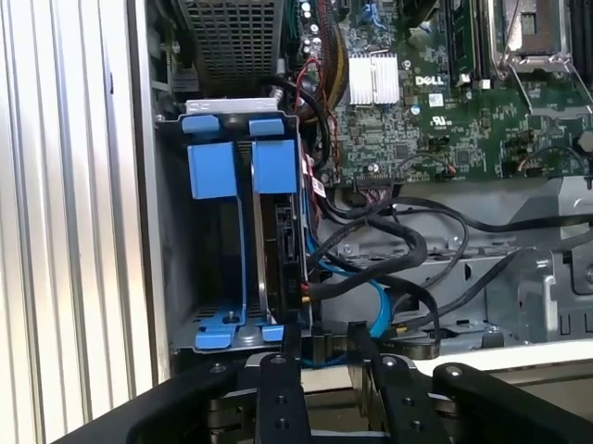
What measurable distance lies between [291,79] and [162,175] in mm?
177

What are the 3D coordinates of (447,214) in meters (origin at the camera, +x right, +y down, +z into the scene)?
(0.140, -0.012, 0.339)

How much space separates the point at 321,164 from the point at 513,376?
0.176 m

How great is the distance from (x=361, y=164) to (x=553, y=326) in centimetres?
18.8

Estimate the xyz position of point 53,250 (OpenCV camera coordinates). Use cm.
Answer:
(-21.0, 2.0, 31.5)

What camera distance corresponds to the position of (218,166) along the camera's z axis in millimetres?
179

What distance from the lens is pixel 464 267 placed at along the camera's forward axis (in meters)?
0.252

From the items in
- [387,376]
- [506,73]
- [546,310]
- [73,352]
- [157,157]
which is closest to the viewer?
[387,376]

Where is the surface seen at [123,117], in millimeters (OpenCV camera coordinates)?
(-153, -98, 325)

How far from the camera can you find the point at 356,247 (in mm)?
334

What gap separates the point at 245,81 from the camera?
284mm

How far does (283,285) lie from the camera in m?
0.184

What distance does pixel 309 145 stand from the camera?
0.280 metres

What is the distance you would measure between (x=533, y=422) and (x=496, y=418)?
11 millimetres

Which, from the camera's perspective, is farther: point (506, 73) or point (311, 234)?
point (506, 73)

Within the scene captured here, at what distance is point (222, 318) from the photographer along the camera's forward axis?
0.210 meters

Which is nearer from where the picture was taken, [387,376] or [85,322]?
[387,376]

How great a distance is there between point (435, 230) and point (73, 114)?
342mm

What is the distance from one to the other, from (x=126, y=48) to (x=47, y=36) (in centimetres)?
6.5

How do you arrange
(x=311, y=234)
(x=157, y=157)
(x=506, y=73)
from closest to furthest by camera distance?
(x=157, y=157)
(x=311, y=234)
(x=506, y=73)

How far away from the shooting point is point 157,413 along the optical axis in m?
0.085

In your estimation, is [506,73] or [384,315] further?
[506,73]

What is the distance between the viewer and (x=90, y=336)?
1.040ft
